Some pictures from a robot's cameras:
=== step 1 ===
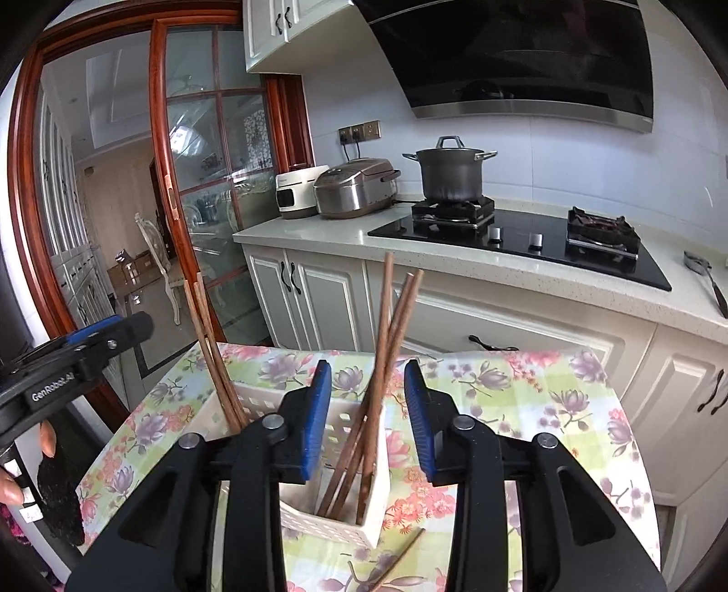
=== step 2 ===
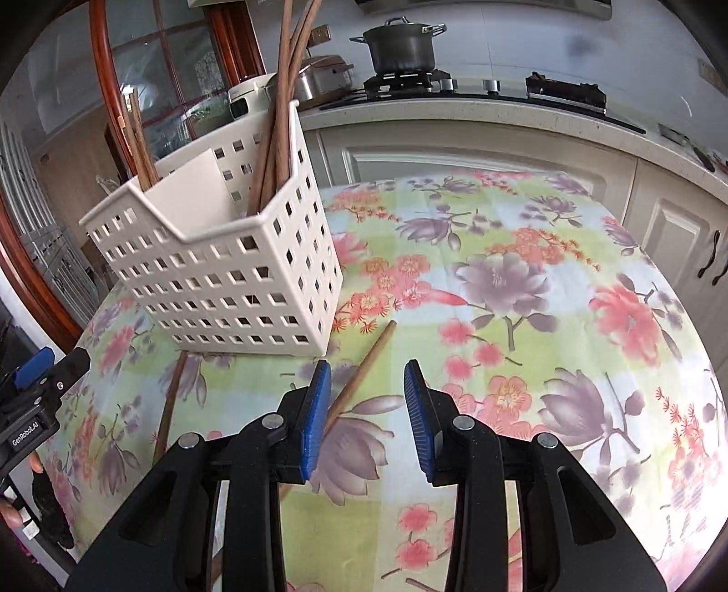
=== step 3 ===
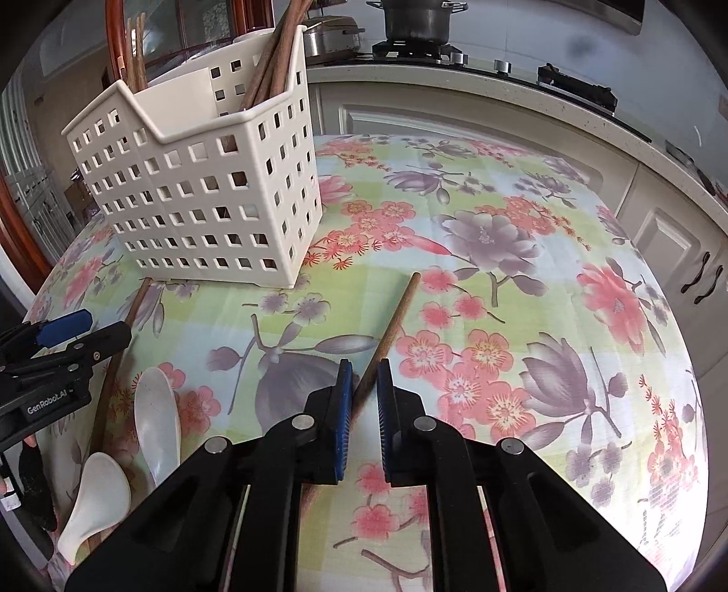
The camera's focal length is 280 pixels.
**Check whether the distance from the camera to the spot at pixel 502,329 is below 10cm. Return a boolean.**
False

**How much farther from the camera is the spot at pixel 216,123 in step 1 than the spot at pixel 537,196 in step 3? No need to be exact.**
85cm

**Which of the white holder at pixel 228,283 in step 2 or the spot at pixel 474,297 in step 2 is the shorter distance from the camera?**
The white holder at pixel 228,283 in step 2

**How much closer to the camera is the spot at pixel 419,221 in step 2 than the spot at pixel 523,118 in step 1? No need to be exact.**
45cm

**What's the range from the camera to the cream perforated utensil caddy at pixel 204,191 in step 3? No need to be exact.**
11cm

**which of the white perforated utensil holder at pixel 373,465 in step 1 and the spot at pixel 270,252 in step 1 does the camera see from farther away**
The spot at pixel 270,252 in step 1

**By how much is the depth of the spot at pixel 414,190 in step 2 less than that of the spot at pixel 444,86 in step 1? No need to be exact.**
39cm

